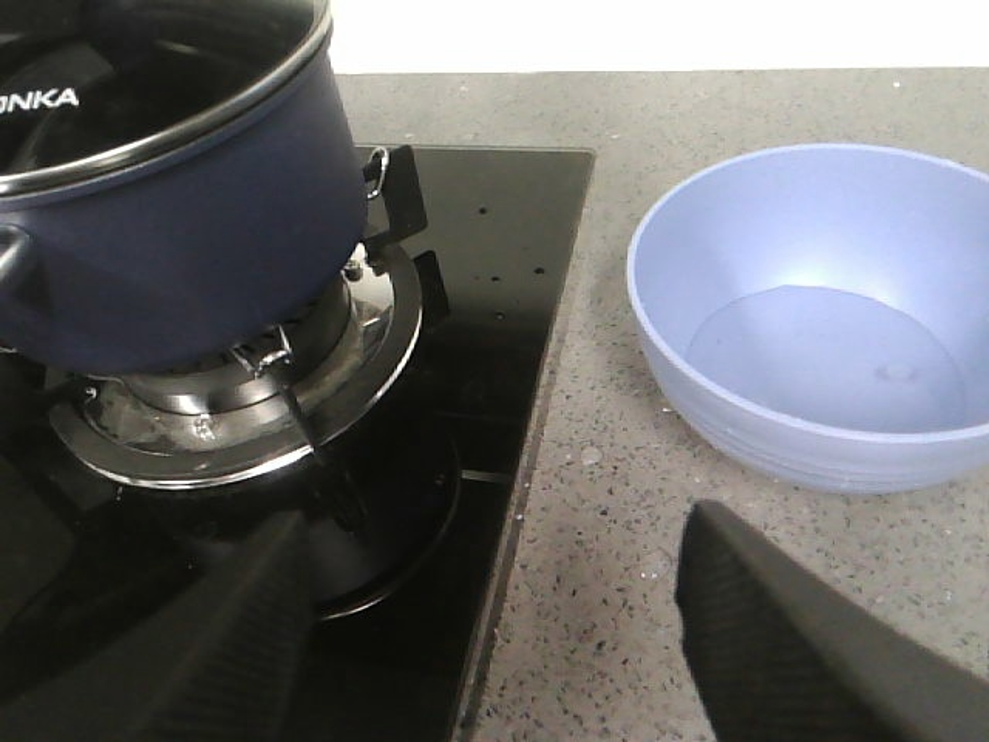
If I wanted my jaws lined up with the bowl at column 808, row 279, how far would I slide sideways? Roughly is fine.
Right 14 centimetres
How far does the hand need to go straight ahead to be even with the bowl? Roughly is fine.
22 centimetres
